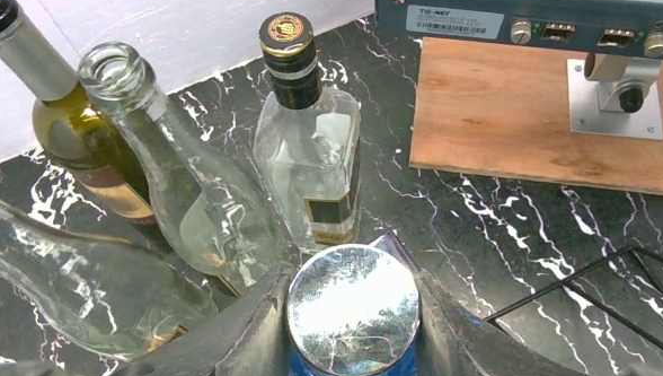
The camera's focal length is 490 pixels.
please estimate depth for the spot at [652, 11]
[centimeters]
I'd say 22.7 cm.
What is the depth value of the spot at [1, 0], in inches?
About 10.7 in.
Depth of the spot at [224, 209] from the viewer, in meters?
0.352 m or so.
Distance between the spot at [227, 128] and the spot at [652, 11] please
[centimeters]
Somewhere around 44.4 cm.
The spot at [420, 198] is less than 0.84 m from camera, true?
Yes
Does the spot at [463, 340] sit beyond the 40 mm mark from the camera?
Yes
